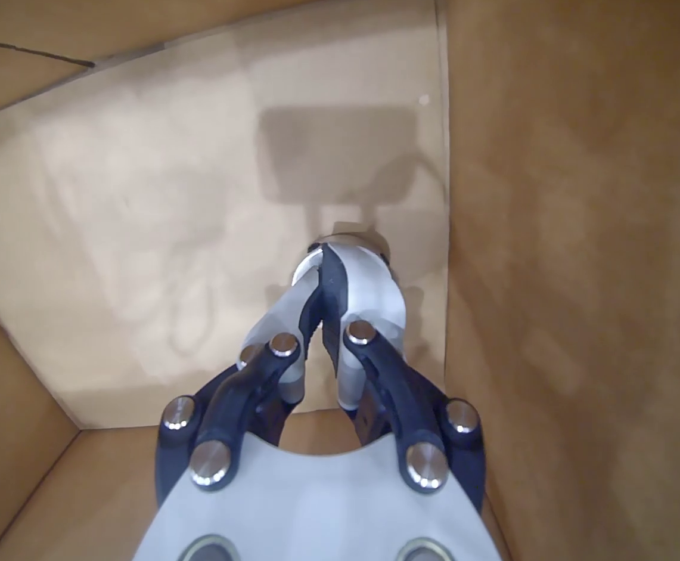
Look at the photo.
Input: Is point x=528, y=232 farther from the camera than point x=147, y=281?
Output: No.
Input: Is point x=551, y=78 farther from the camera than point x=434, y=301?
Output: No.
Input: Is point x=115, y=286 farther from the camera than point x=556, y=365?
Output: Yes.
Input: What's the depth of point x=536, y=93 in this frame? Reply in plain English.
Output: The picture puts point x=536, y=93 at a depth of 0.068 metres.
